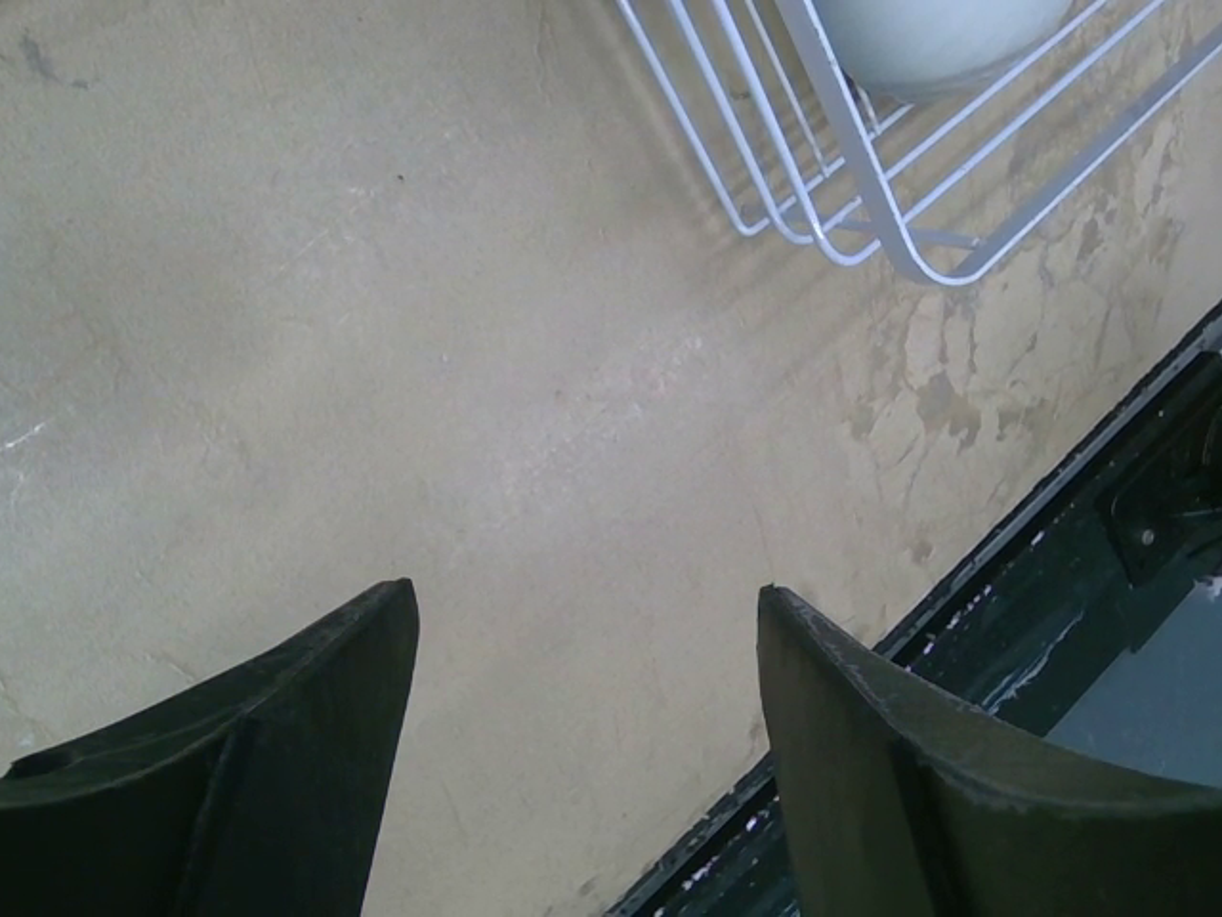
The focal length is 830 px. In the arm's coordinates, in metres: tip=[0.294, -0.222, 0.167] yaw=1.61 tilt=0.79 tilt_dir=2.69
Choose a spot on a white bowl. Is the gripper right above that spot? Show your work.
White bowl: at (921, 48)
Spot straight below the gripper: (410, 466)
Offset right in the image ≈ 0.164 m
Offset up in the image ≈ 0.144 m
Image right, in the arm's axes = (cos(yaw), sin(yaw)) = (cos(1.61), sin(1.61)) = (-0.039, 0.999)
Image up, in the arm's axes = (-sin(yaw), cos(yaw)) = (-0.999, -0.039)
Move = offset right * image right + offset up * image up = 0.164 * (-0.039, 0.999) + 0.144 * (-0.999, -0.039) = (-0.150, 0.158) m
New position = tip + move = (0.294, -0.222) + (-0.150, 0.158) = (0.144, -0.064) m
Distance to move = sqrt((-0.150)^2 + 0.158^2) = 0.218 m
Lined up (within 0.02 m)? 0.218 >= 0.02, so no
